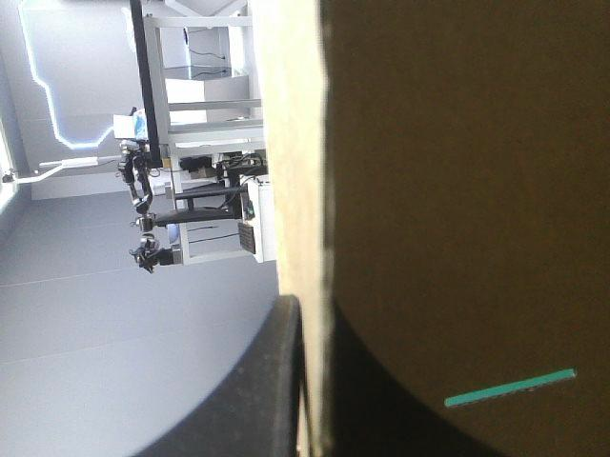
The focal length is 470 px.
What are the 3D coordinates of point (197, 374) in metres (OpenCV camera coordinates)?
(-0.542, 0.889, 2.476)

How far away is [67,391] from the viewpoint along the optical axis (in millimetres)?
2326

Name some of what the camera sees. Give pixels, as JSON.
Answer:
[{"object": "board", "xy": [458, 190]}]

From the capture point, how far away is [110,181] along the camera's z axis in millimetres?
4326

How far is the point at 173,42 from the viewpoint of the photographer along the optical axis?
202.62 inches

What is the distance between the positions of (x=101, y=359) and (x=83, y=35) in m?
2.71

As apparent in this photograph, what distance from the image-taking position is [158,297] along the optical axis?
118.16 inches

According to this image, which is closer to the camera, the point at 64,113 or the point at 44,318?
the point at 44,318

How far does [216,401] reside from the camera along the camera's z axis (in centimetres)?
7.3

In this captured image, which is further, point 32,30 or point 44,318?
point 32,30

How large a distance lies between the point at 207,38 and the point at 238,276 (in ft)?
10.02

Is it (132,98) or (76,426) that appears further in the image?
(132,98)

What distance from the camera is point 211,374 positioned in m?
2.48

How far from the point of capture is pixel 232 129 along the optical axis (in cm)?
283.8

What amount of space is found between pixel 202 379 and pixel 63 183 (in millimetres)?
2623

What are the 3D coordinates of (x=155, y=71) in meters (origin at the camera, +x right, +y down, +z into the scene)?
(-0.708, -0.648, 2.303)

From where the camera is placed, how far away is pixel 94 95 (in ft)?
13.33

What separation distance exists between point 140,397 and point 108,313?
2.269ft
